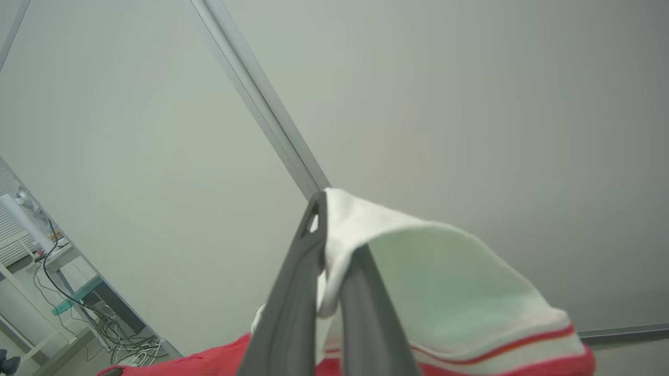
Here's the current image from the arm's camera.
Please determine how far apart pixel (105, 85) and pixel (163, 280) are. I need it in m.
About 0.655 m
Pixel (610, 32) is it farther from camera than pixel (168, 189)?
No
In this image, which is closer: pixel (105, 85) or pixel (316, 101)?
Pixel (316, 101)
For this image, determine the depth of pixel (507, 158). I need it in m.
About 0.436 m
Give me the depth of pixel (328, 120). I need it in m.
About 0.502 m
